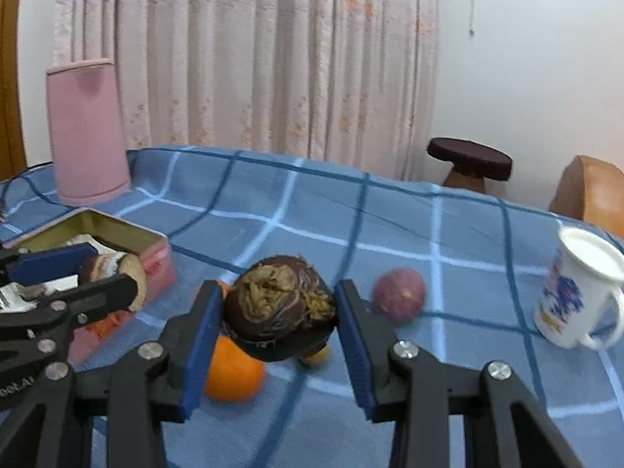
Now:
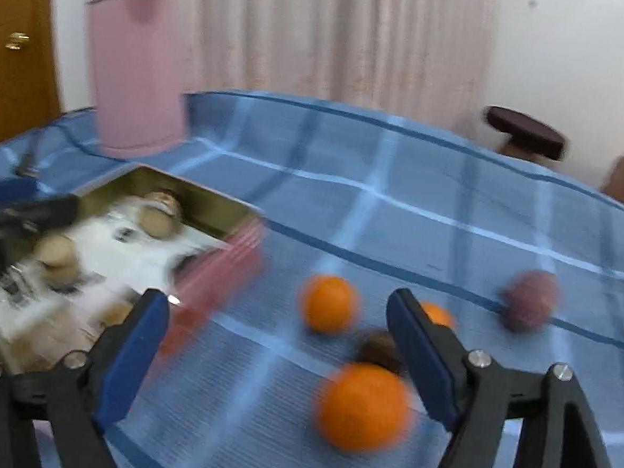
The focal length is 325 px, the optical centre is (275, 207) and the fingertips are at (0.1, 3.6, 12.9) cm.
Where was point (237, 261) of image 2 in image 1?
[149, 273]
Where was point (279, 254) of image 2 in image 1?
[191, 273]
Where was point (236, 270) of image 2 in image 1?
[151, 279]
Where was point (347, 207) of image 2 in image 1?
[250, 236]
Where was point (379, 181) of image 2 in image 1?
[279, 214]
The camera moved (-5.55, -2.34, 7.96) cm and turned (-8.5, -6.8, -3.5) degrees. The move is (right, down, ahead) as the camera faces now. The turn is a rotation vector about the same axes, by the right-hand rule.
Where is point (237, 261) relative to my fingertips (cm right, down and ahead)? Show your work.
Match in image 1: (149, 273)
Lens distortion: too large to triangulate
Depth by eye ≈ 20.5 cm
Right of the camera = (x − centre x) × depth ÷ focal length = (237 − 275) × 20.5 ÷ 325 = -2.4 cm
Down from the camera = (y − centre y) × depth ÷ focal length = (261 − 207) × 20.5 ÷ 325 = 3.4 cm
From the fingertips = (right, down, depth) − fingertips = (-2.4, 3.4, 20.5) − (0.1, 3.6, 12.9) = (-2.5, -0.2, 7.6) cm
If I closed now, would that point be between the fingertips? no
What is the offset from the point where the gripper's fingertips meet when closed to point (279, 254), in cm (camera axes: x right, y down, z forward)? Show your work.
Match in image 1: (191, 273)
Lens distortion: too large to triangulate
Depth by eye ≈ 25.8 cm
Right of the camera = (x − centre x) × depth ÷ focal length = (279 − 275) × 25.8 ÷ 325 = 0.3 cm
Down from the camera = (y − centre y) × depth ÷ focal length = (254 − 207) × 25.8 ÷ 325 = 3.7 cm
From the fingertips = (right, down, depth) − fingertips = (0.3, 3.7, 25.8) − (0.1, 3.6, 12.9) = (0.2, 0.1, 12.9) cm
If I closed now, would that point be between the fingertips? no
